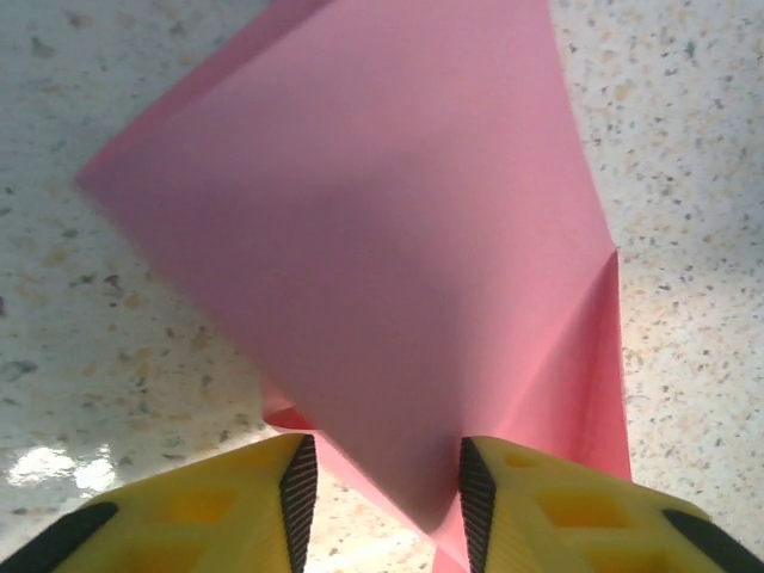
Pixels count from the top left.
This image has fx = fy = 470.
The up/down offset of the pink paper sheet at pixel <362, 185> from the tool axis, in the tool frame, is 0.05 meters up.
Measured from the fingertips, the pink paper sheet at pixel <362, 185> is 0.05 meters away.
